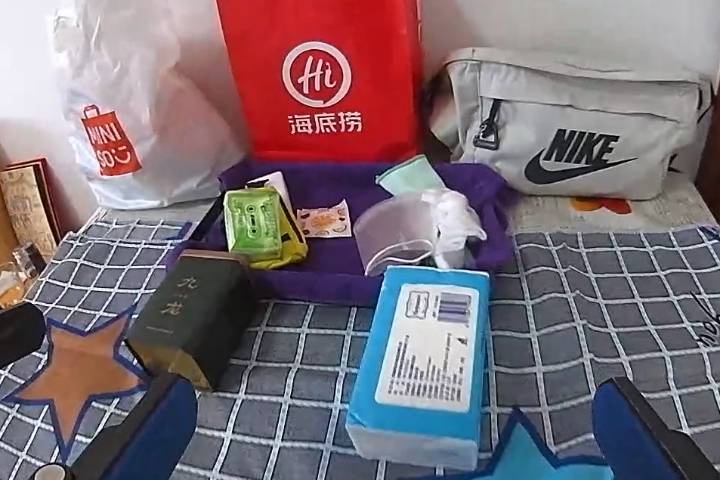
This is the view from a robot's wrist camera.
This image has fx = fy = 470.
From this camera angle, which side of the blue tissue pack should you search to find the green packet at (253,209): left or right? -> left
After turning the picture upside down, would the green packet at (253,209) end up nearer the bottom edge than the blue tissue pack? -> yes
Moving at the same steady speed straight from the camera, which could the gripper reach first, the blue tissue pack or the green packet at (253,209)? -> the blue tissue pack
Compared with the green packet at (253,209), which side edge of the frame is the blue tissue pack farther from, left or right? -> left
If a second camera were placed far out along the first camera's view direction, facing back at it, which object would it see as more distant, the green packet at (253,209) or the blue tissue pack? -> the blue tissue pack
